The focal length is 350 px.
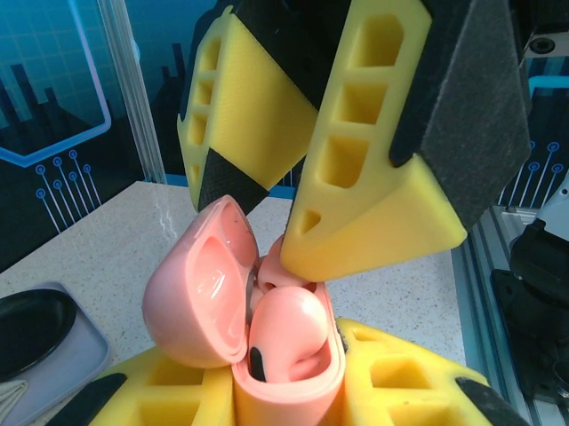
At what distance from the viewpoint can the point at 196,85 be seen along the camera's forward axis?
113 mm

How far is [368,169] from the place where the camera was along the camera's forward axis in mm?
63

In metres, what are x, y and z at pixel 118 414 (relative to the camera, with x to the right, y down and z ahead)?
(-0.025, 0.031, 0.052)

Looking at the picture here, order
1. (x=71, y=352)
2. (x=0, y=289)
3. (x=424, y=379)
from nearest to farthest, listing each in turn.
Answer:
1. (x=424, y=379)
2. (x=71, y=352)
3. (x=0, y=289)

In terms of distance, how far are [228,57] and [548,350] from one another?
465 mm

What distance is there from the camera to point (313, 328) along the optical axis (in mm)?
62

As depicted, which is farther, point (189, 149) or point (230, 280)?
point (189, 149)

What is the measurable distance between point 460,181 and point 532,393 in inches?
16.05

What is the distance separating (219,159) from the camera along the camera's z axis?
4.22 inches

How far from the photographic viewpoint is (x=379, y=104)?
0.068 metres

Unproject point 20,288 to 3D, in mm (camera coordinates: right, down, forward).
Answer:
(-408, 118, 530)

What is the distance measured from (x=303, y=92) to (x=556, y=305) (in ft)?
1.356

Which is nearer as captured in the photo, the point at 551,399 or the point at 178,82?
the point at 551,399

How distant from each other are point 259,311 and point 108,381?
29 mm

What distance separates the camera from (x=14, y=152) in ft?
1.881

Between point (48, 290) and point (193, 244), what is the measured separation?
1.787 feet

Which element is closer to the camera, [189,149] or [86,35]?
[189,149]

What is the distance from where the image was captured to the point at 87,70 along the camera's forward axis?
684 millimetres

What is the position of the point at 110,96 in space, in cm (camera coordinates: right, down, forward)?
(-37.7, -25.3, 74.5)

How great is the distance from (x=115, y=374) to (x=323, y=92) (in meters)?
0.110

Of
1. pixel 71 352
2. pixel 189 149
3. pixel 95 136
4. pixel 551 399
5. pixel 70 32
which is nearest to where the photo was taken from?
pixel 189 149

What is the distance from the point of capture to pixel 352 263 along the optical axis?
0.258 ft

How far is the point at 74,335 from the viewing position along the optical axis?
44.4 cm
